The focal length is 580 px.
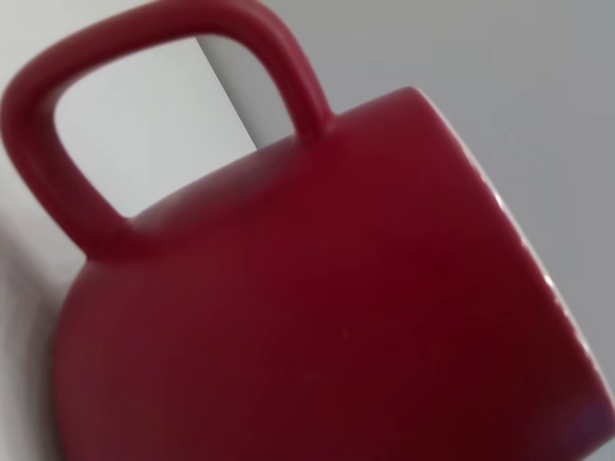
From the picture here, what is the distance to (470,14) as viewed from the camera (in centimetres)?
40.4

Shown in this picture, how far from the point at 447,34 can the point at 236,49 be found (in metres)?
0.15

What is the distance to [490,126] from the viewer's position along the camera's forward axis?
406mm

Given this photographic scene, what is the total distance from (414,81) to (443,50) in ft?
0.09

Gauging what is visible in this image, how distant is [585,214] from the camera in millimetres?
412

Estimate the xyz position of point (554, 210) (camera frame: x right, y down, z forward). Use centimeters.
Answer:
(17.0, -1.5, 41.5)

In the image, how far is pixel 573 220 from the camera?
41.4cm

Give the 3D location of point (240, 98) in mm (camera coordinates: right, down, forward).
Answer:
(-57, -103, 449)

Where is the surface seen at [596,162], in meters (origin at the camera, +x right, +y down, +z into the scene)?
(0.193, -0.047, 0.402)

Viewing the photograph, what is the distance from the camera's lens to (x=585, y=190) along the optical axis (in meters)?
0.41

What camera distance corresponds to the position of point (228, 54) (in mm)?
444

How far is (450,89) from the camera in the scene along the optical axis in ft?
1.35

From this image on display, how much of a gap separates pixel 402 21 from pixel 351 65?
47 millimetres

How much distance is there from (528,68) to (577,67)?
30mm

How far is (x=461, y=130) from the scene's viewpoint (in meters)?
0.41

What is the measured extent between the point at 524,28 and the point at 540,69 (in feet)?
0.10

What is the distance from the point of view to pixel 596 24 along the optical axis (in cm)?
37.6

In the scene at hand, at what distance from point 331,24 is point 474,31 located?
0.334 ft
